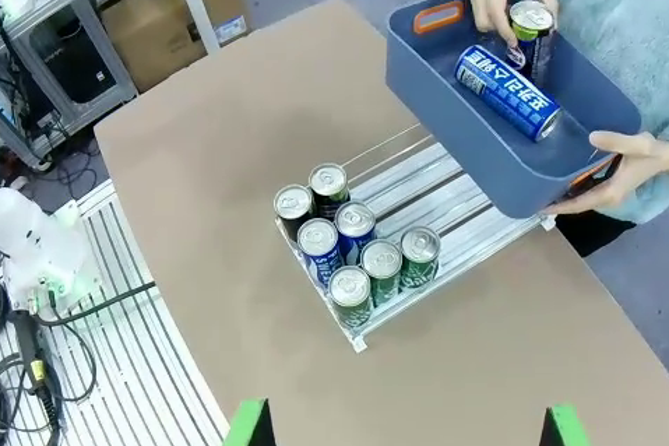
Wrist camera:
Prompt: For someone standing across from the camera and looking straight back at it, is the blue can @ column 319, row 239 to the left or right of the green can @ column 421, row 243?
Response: right

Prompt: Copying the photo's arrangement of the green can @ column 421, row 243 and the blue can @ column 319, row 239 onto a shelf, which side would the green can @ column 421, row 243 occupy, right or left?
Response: right

